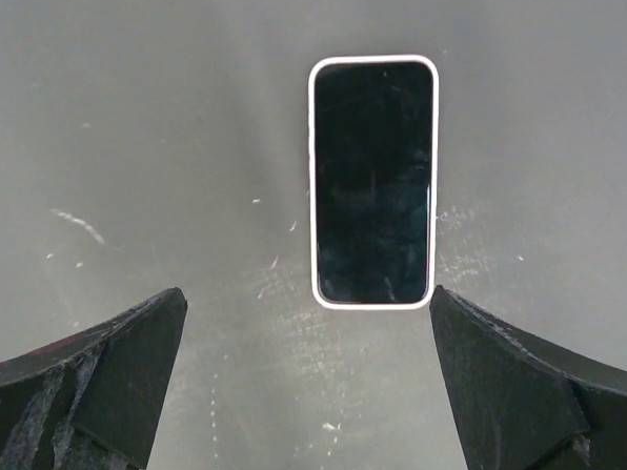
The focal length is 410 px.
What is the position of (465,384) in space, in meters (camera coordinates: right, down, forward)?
(0.043, 0.043, 0.116)

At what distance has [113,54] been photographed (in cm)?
26.1

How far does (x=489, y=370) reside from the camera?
3.95 inches

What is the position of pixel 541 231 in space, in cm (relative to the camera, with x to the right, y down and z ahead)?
(14.5, -0.2, 25.9)

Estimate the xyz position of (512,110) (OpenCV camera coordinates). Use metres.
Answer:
(0.122, -0.076, 0.250)

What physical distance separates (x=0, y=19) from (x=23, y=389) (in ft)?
0.965

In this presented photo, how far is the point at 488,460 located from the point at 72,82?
300 mm

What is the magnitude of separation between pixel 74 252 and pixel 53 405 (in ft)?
0.777

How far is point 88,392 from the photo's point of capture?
86mm

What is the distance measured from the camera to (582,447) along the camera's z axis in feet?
0.216

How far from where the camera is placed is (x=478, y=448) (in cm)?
10.7

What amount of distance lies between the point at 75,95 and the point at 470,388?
0.926 ft

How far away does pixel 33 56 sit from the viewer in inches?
10.39

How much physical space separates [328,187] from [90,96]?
0.538 feet

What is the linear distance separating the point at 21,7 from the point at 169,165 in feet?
0.437

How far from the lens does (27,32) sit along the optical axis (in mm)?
262

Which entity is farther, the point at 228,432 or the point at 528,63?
the point at 228,432

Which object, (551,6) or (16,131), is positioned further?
(16,131)

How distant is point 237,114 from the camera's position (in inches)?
10.27

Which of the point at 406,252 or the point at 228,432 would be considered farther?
the point at 228,432

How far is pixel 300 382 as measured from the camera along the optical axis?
282mm
